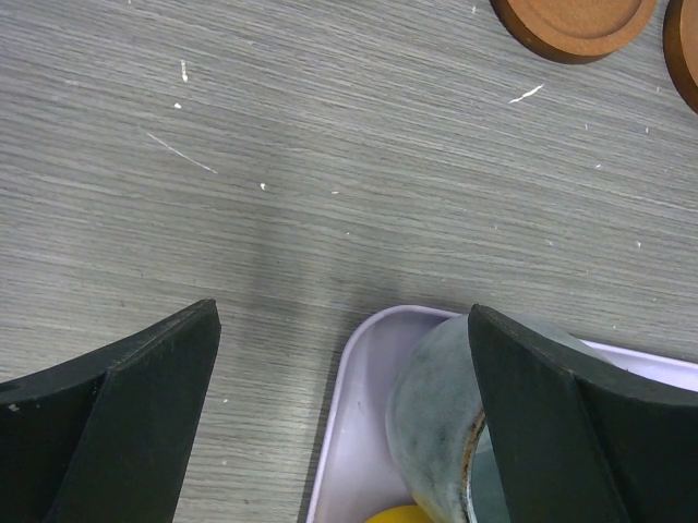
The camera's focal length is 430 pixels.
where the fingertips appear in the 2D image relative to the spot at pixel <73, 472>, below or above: above
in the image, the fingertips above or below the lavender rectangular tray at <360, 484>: above
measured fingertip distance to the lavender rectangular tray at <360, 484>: 0.119 m
